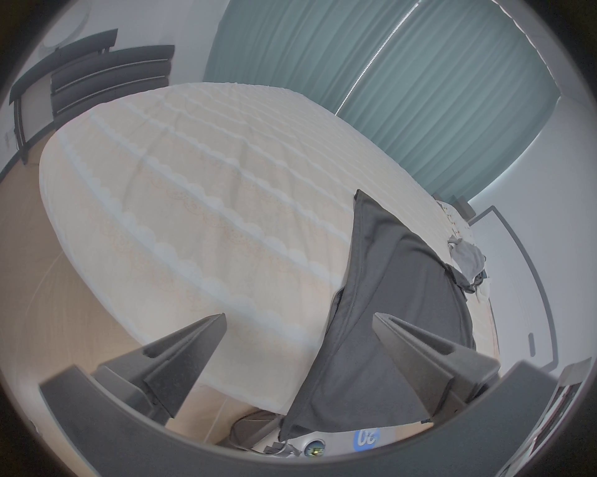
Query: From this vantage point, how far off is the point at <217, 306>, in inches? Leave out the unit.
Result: 4.8
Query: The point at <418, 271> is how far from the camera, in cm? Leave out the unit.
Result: 30.7
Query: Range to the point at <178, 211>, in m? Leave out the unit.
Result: 0.144
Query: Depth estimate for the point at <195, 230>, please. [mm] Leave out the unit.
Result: 145
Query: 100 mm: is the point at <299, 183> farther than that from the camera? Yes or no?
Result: yes
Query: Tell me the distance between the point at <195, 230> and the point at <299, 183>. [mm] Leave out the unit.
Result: 182
